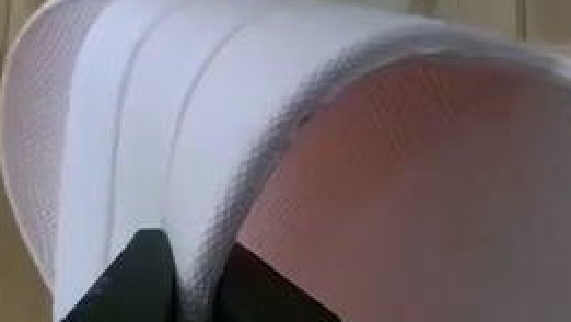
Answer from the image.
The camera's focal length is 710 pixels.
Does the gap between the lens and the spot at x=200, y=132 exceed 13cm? No
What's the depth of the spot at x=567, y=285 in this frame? Approx. 14.9cm
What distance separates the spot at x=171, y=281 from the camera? Approx. 8.7cm
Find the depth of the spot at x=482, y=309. Approx. 15.3cm
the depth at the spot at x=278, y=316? Approx. 7.8cm
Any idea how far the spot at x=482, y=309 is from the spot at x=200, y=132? Approx. 7.9cm
